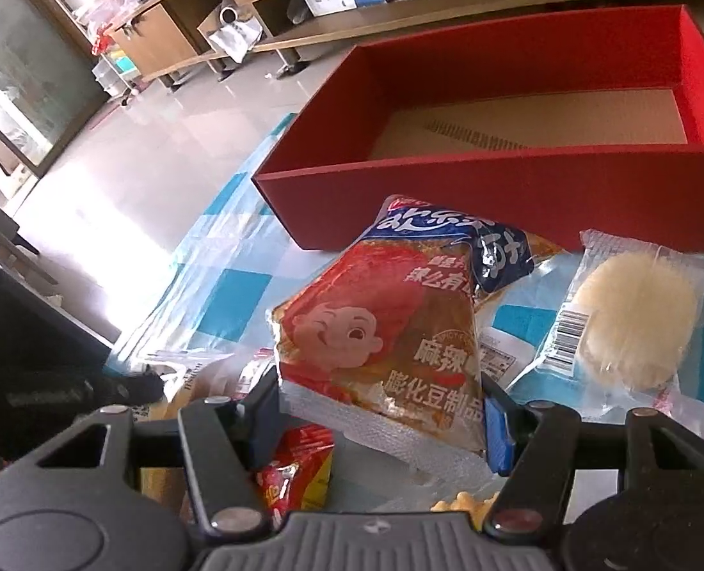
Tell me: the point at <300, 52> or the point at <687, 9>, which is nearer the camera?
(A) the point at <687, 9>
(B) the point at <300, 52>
(A)
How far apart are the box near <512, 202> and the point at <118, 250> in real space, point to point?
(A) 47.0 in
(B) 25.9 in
(A)
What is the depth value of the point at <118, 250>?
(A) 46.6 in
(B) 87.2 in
(A)
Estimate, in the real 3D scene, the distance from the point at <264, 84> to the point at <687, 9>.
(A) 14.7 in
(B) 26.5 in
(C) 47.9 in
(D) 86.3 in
(C)
